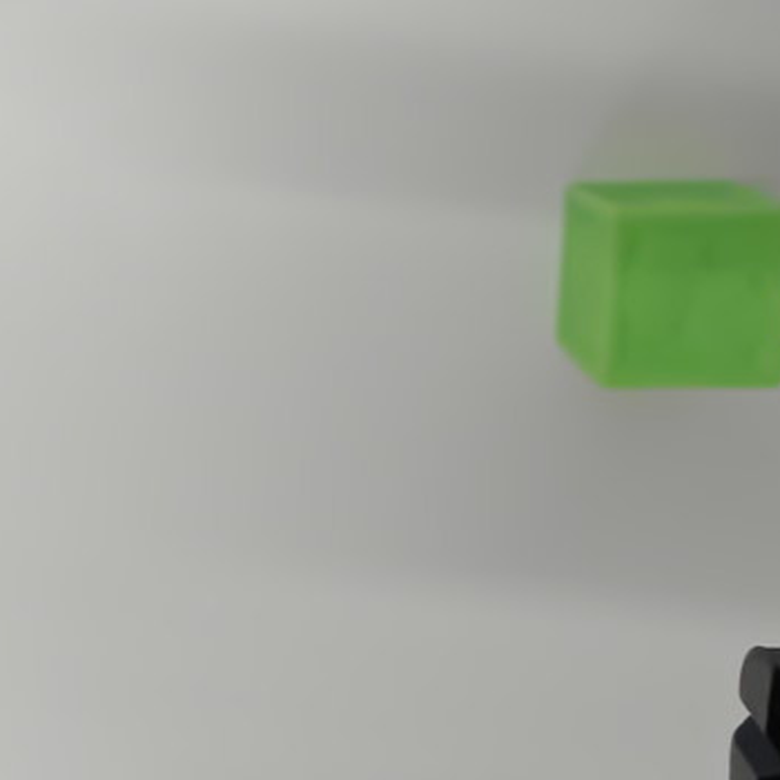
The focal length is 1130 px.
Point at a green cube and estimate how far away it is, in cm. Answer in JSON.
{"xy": [680, 268], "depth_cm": 32.6}
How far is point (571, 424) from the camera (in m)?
0.392
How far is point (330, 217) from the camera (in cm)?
37.1
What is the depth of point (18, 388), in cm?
38.3
